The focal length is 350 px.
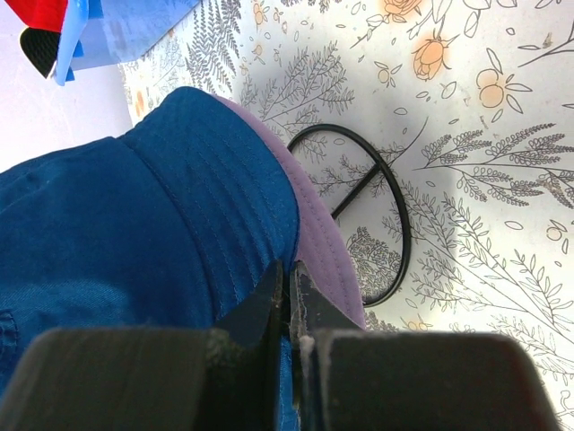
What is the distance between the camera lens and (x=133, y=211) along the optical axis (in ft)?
0.49

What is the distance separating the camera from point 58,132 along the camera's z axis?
716 mm

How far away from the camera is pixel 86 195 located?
149mm

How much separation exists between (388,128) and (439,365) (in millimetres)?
195

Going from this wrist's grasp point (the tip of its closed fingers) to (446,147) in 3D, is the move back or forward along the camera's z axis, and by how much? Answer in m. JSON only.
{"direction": "forward", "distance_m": 0.033}

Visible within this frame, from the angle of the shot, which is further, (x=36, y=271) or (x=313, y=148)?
(x=313, y=148)

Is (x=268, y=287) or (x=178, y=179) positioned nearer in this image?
(x=268, y=287)

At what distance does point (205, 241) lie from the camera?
0.15m

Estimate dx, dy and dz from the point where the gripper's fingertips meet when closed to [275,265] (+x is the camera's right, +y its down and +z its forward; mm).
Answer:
(-5, -2, -19)

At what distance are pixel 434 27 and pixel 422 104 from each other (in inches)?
1.44

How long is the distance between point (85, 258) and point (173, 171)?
1.99 inches

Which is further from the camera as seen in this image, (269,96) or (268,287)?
(269,96)

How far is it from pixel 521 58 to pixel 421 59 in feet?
0.16

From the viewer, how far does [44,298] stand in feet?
0.43

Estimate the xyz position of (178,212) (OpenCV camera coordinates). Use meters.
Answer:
(-0.048, -0.003, 0.151)

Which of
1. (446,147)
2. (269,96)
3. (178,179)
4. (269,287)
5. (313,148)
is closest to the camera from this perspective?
(269,287)

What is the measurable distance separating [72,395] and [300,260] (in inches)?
4.28

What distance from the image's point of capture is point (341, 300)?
14.4 centimetres

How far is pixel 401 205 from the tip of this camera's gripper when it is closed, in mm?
99

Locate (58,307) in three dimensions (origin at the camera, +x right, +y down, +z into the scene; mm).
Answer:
(-88, 33, 132)

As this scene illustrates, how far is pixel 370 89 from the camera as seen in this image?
21.1 cm

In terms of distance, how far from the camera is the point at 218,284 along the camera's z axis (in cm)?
14.5

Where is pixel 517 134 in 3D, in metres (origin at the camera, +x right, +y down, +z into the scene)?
(0.100, -0.038, 0.153)

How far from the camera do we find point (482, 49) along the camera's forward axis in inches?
6.10

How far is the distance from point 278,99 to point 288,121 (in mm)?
22

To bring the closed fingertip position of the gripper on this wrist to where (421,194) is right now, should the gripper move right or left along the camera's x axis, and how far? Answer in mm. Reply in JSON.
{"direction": "right", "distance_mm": 76}

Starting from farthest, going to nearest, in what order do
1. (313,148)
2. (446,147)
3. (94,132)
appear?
(94,132)
(313,148)
(446,147)
